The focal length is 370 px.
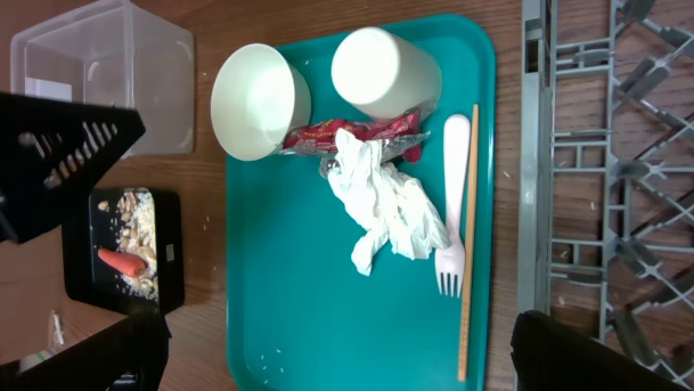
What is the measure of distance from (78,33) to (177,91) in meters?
0.19

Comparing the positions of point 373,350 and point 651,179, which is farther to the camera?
point 373,350

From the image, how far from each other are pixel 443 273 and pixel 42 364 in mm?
302

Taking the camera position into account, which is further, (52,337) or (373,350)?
(52,337)

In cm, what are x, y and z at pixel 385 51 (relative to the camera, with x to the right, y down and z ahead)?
(2.8, -10.4, 26.6)

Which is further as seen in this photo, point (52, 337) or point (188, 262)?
point (52, 337)

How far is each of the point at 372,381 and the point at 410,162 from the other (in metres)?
0.23

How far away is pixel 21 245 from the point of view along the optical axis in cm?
66.0

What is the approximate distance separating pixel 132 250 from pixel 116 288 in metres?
0.09

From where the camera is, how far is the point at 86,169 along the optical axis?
18.6 cm

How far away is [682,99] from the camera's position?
252 mm

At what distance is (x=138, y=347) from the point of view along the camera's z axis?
0.265ft

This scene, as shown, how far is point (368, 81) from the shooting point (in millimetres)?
274

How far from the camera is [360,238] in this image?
36.5cm

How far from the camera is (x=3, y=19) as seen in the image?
0.62m

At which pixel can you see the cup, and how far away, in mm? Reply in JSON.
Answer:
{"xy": [385, 67], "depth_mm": 267}

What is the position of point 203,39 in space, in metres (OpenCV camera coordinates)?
(-0.190, -0.206, 0.481)

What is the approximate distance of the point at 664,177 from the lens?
0.25m
